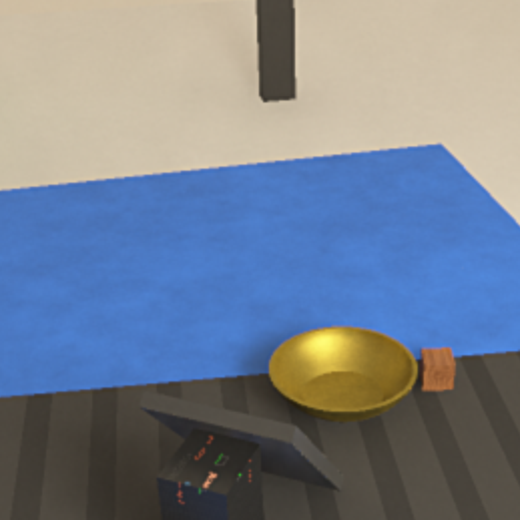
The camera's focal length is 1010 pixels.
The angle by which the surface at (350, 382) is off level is 1 deg.
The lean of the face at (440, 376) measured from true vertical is 1 deg.
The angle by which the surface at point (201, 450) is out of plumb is 90 deg.
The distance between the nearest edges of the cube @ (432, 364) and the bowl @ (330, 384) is 0.009 m.
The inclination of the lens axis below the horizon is 29 deg.
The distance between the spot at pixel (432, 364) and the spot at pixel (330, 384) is 0.098 m.
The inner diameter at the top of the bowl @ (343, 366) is 0.127 m.
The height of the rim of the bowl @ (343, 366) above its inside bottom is 0.032 m.
